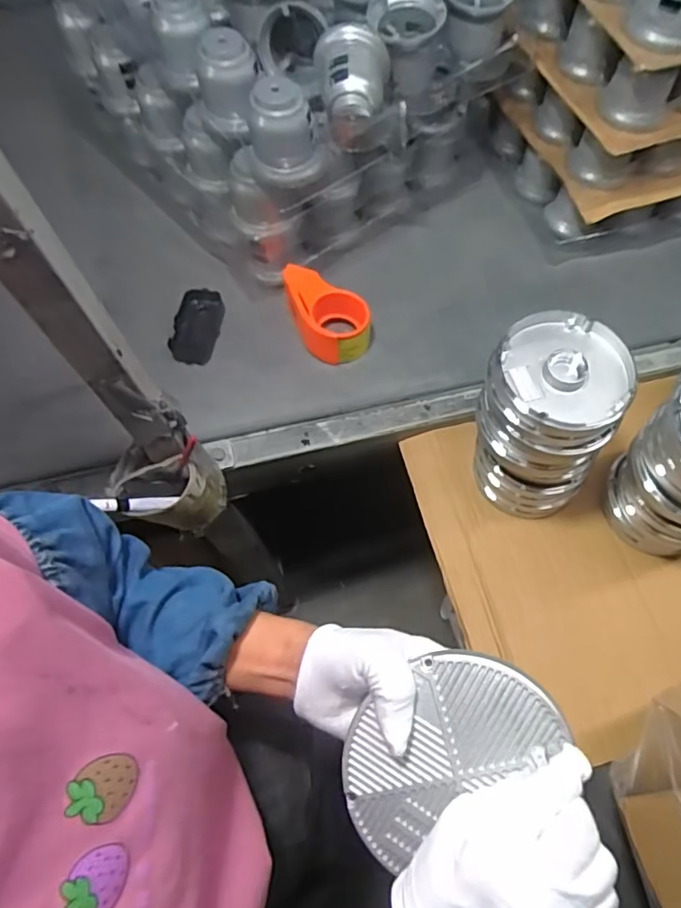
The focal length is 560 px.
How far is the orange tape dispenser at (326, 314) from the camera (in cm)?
77.2
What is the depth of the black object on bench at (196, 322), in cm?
77.8
